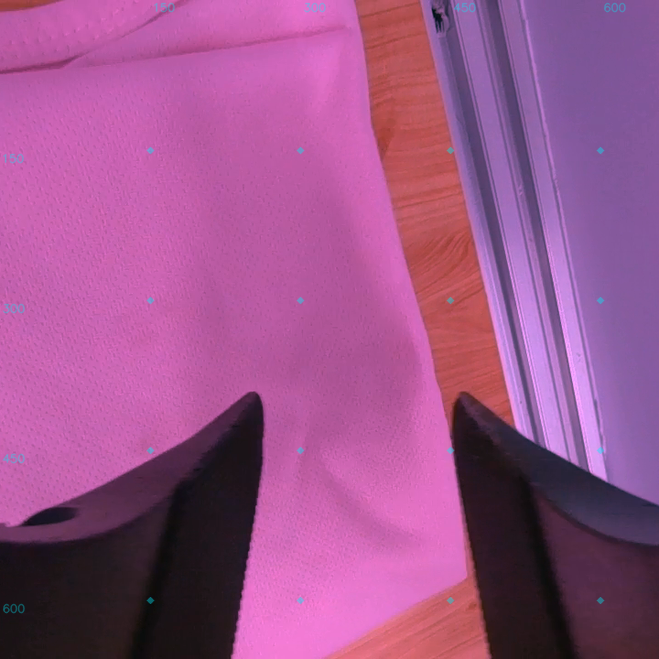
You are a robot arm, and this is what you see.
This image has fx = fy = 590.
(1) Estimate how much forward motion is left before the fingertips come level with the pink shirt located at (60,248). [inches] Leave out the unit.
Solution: 1.2
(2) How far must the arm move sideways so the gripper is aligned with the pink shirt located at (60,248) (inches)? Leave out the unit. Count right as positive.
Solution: -3.1
